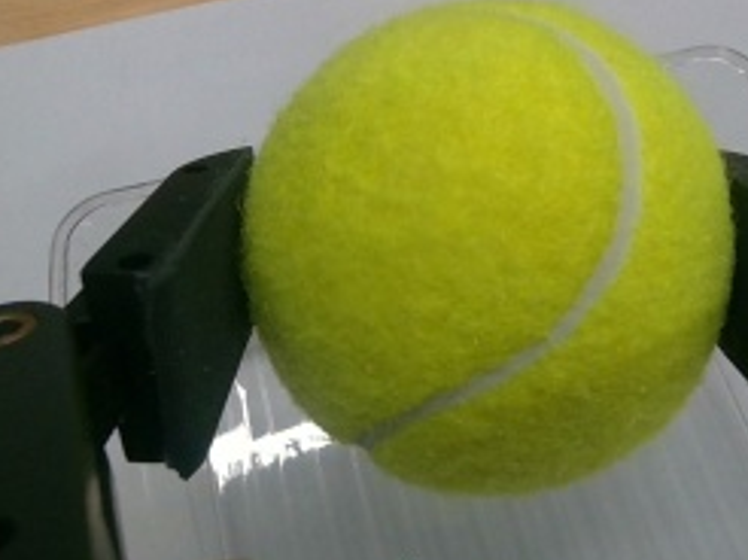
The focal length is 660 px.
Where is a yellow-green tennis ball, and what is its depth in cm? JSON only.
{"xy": [481, 238], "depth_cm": 7.7}
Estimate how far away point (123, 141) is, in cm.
23.2
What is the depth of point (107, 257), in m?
0.08
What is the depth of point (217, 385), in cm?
9.0
